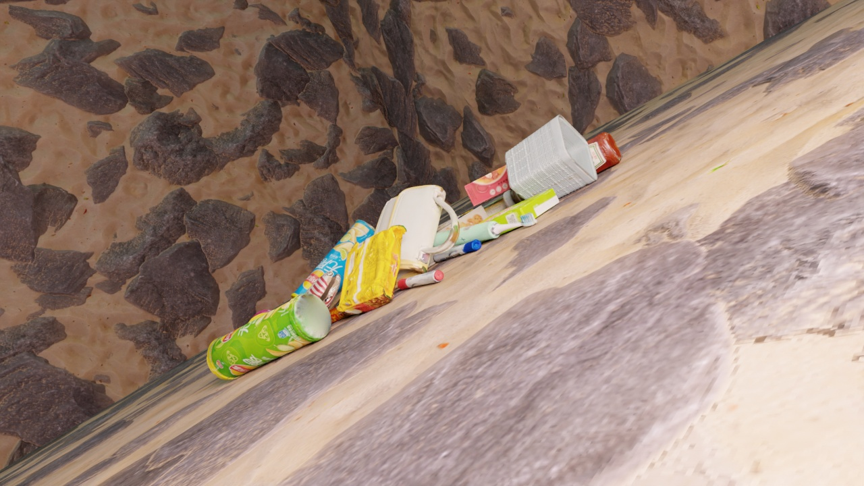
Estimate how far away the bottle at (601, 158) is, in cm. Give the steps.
Opposite edges: (510, 199), (612, 136)
Real span across the view ~ 20.2 cm
Span in pixels = sqrt((612 - 510)**2 + (199 - 136)**2) = 120 px
Focal length ~ 620 px
Distance = focal length * real span / span in pixels = 620 * 20.2 / 120 = 104.4 cm
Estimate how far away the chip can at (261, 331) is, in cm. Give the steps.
Opposite edges: (207, 364), (328, 309)
Real span across the view ~ 20.1 cm
Span in pixels = sqrt((328 - 207)**2 + (364 - 309)**2) = 133 px
Distance = focal length * real span / span in pixels = 620 * 20.1 / 133 = 93.7 cm
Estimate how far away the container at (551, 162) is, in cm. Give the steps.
Opposite edges: (508, 184), (588, 145)
Real span across the view ~ 13.8 cm
Span in pixels = sqrt((588 - 508)**2 + (184 - 145)**2) = 89 px
Distance = focal length * real span / span in pixels = 620 * 13.8 / 89 = 96.1 cm
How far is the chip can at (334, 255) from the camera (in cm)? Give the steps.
Opposite edges: (361, 220), (295, 296)
Real span across the view ~ 20.6 cm
Span in pixels = sqrt((361 - 295)**2 + (296 - 220)**2) = 101 px
Distance = focal length * real span / span in pixels = 620 * 20.6 / 101 = 126.5 cm
